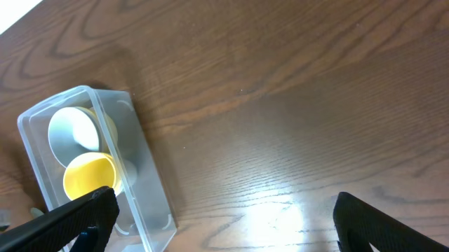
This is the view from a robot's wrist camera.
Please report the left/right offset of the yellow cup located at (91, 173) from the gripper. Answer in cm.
21.2 cm left or so.
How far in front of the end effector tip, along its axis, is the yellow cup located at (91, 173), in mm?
About 225 mm along the axis.
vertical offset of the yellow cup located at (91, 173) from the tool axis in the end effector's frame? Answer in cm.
Shift 15.1 cm down.
